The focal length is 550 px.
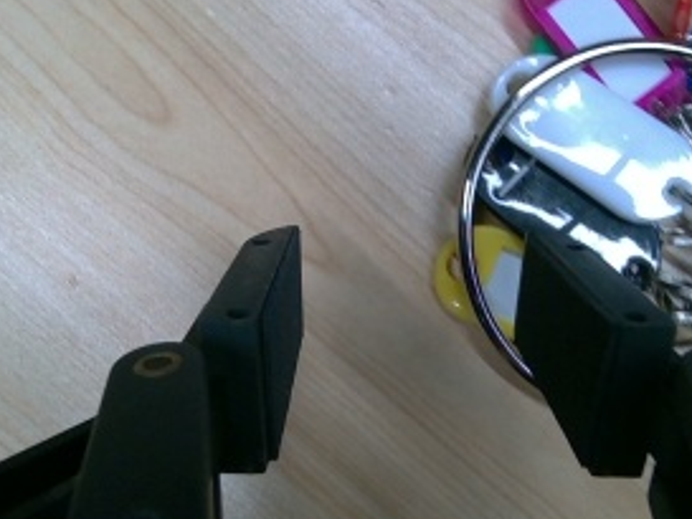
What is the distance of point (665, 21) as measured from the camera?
0.129 m

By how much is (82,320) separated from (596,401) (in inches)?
4.07

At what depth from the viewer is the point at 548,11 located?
0.121m

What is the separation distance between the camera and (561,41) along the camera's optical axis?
12.1cm

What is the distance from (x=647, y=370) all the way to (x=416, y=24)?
0.305 ft

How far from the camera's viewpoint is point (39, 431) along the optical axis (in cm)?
12.0

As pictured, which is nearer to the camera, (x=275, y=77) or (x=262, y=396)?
(x=262, y=396)

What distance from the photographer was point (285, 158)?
12.4 centimetres

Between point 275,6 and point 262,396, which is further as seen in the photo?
point 275,6

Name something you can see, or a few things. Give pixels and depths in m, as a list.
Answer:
- yellow tag [452, 282]: 0.122 m

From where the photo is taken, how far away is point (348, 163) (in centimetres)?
12.5

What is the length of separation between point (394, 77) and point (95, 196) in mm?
72

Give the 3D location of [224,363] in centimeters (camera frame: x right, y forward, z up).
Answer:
(-1.6, 7.2, -1.3)

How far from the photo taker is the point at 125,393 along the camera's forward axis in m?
0.062

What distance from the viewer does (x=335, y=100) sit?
12.5 cm

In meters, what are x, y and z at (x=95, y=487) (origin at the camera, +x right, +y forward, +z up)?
(-0.022, 0.050, -0.020)

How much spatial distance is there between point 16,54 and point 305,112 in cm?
6.5
